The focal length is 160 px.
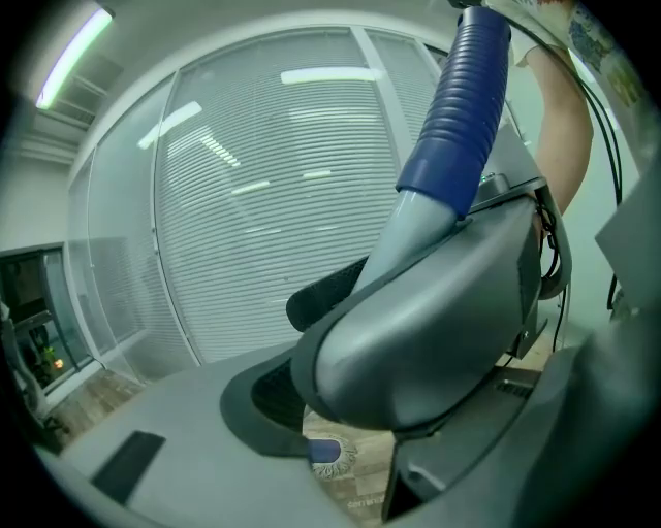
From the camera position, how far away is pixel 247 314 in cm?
63.0

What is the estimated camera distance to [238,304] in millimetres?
619

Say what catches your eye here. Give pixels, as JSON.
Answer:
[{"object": "ribbed blue grip", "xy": [459, 104]}]

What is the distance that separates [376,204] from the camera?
0.59 m

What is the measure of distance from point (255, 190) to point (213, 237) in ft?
0.89

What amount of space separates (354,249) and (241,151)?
0.64 m

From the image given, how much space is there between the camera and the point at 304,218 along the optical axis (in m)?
0.58

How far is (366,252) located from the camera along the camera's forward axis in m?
0.62

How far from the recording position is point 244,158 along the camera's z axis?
1.698ft

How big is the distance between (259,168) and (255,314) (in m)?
0.62

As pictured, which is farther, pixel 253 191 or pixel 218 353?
pixel 218 353

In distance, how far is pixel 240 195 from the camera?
0.54m

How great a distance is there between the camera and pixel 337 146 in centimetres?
54.5

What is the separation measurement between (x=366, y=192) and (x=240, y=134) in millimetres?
607

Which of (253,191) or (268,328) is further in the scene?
(268,328)

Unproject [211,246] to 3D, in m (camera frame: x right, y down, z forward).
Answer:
(-0.534, -0.075, 0.565)

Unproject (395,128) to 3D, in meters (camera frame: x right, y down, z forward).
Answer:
(0.261, -0.598, 0.529)
